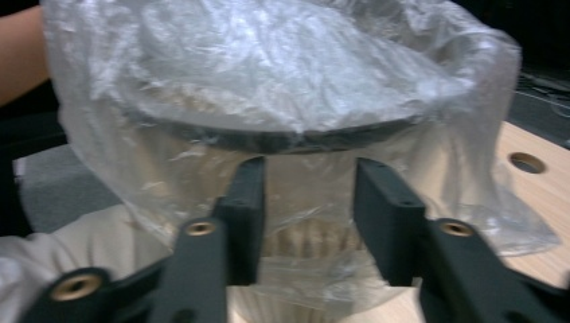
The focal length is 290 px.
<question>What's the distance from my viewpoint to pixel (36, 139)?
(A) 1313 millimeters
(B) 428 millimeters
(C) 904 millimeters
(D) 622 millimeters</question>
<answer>(B)</answer>
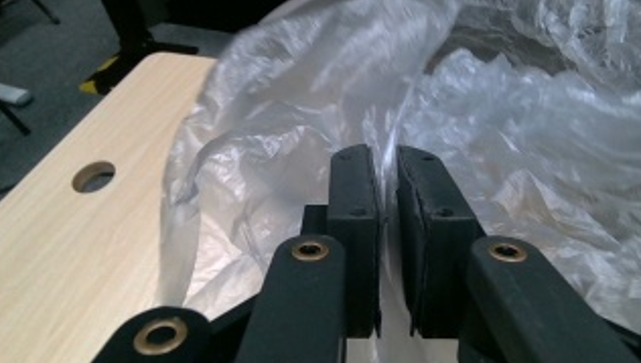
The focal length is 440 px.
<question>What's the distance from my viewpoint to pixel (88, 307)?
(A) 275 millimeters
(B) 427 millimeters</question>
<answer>(B)</answer>
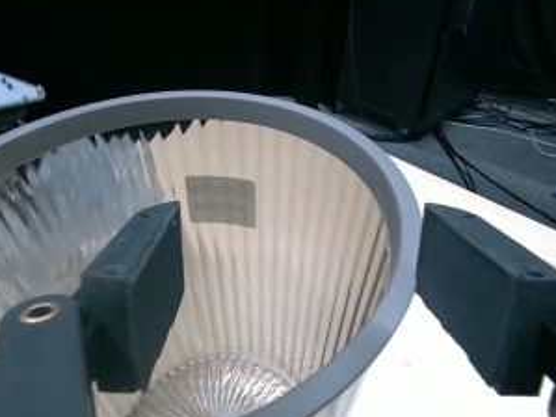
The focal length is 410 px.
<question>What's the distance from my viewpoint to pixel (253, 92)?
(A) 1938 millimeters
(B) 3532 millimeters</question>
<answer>(A)</answer>
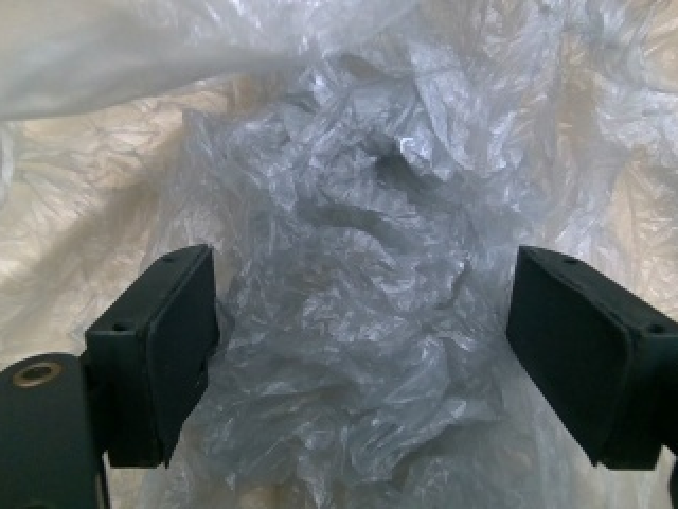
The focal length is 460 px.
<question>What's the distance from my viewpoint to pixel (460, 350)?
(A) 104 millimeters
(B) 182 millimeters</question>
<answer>(A)</answer>
